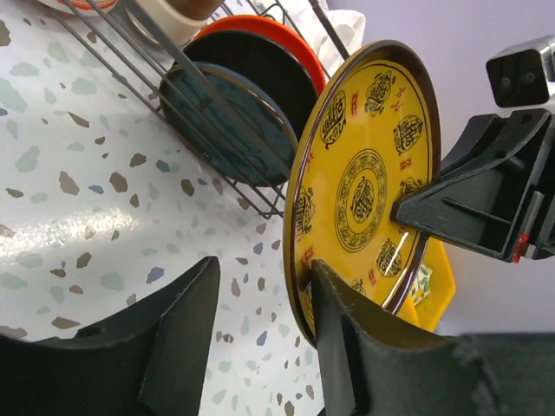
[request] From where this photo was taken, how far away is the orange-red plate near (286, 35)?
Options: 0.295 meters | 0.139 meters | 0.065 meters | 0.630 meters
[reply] 0.295 meters
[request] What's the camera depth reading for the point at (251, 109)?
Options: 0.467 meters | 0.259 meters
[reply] 0.259 meters
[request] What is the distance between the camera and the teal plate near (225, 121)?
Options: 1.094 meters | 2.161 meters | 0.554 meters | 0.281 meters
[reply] 0.281 meters
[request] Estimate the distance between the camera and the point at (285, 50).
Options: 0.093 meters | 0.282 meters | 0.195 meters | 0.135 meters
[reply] 0.282 meters
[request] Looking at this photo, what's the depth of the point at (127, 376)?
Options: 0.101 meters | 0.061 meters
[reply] 0.061 meters
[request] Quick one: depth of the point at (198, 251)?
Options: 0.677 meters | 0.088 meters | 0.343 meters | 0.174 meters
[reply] 0.343 meters
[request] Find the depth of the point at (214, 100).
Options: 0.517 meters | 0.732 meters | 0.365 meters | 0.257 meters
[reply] 0.257 meters
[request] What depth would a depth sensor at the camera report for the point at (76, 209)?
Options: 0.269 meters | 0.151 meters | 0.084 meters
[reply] 0.269 meters
